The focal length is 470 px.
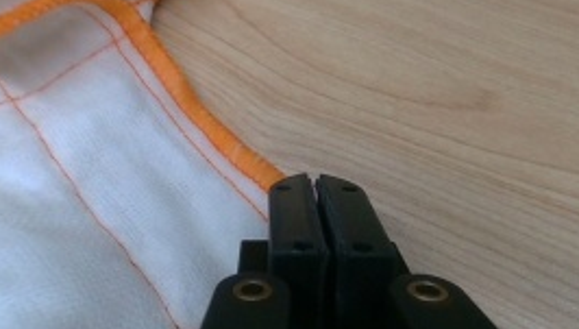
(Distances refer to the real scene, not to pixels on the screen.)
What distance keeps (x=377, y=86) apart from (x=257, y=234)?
66 mm

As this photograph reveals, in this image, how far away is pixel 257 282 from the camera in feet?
0.232

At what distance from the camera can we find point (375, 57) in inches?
5.83

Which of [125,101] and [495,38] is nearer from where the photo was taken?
[125,101]

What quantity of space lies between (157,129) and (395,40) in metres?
0.079

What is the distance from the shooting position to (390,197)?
0.122 metres

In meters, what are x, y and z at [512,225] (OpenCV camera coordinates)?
(0.054, 0.015, 0.117)

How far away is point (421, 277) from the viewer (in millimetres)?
73

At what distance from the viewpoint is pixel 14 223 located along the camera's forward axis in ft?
0.314

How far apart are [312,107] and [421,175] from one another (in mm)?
36

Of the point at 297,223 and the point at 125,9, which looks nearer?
the point at 297,223

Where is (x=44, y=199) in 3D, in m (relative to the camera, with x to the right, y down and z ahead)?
(-0.055, 0.008, 0.103)

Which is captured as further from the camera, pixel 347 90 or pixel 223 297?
pixel 347 90

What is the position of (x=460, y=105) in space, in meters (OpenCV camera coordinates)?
(0.048, -0.016, 0.137)

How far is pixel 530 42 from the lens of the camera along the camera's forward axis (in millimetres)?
150

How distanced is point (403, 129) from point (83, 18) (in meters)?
0.097

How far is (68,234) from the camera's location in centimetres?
9.6

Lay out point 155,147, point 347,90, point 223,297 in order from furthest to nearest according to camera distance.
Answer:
1. point 347,90
2. point 155,147
3. point 223,297

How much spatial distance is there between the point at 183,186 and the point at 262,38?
68 mm

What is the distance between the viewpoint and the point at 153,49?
0.450 ft

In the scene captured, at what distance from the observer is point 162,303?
0.290 ft

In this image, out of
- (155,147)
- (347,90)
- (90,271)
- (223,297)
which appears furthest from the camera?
(347,90)
